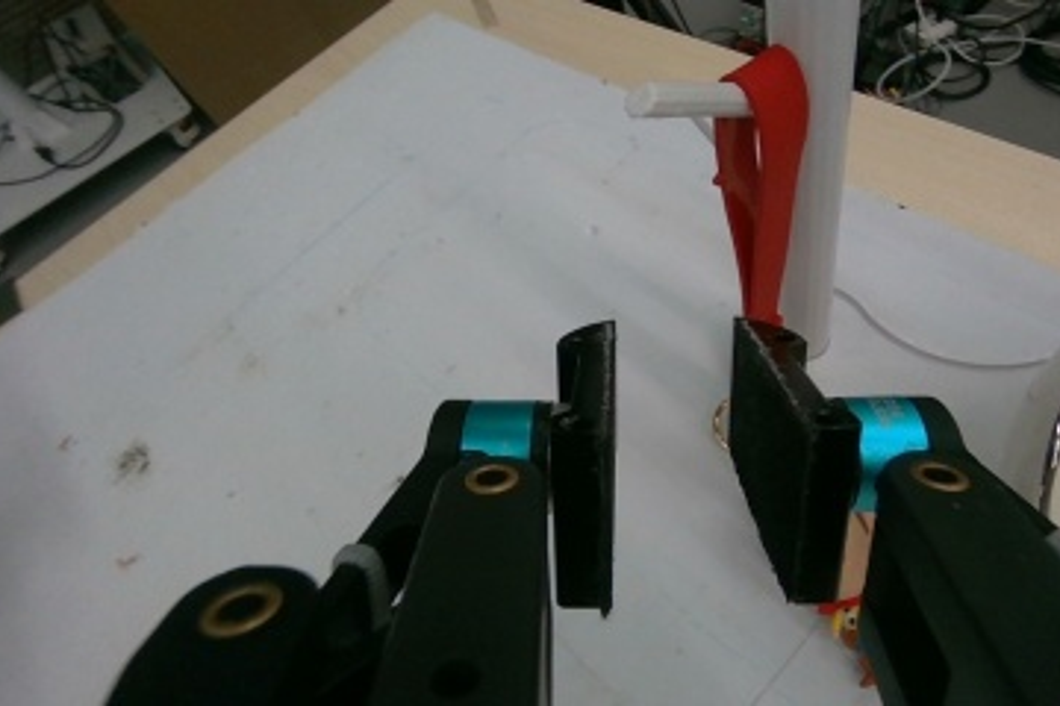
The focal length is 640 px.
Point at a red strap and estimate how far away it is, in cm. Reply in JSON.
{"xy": [775, 77], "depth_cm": 14.7}
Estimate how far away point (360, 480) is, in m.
0.284
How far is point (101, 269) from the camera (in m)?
0.413
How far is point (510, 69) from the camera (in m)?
0.422
